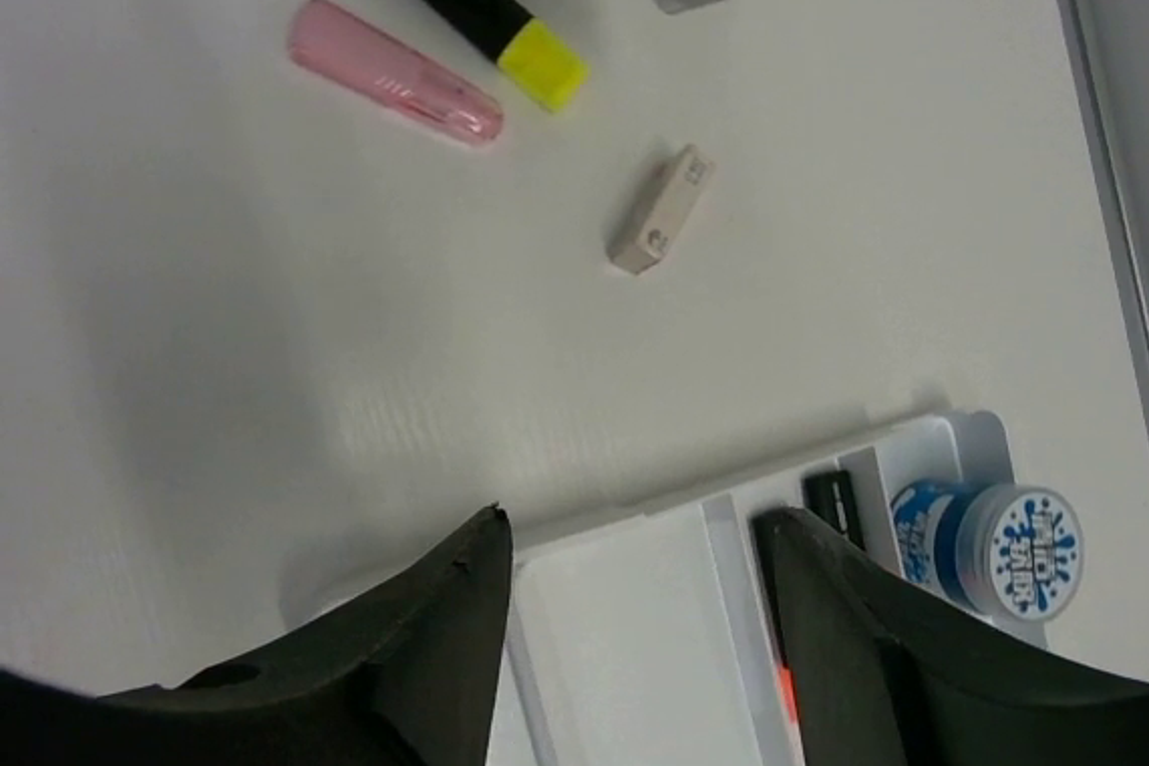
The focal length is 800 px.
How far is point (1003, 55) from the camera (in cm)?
46.2
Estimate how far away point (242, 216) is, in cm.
30.1
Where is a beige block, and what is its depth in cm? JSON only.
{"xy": [661, 210], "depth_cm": 33.9}
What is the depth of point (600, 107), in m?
0.360
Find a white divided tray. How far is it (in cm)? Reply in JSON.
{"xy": [624, 728], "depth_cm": 35.1}
